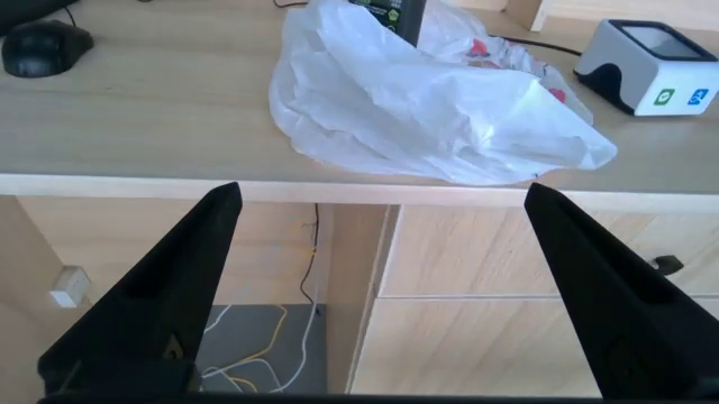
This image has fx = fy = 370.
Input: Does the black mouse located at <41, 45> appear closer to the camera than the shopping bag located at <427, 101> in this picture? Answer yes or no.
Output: no
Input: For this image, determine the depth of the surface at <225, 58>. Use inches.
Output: 16.4 in
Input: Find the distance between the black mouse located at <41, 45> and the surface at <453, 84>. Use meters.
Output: 0.401 m
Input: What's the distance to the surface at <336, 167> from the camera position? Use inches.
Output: 11.7 in
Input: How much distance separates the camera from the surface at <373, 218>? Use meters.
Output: 0.403 m
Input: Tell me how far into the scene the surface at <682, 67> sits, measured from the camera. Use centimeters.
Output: 38.7 cm
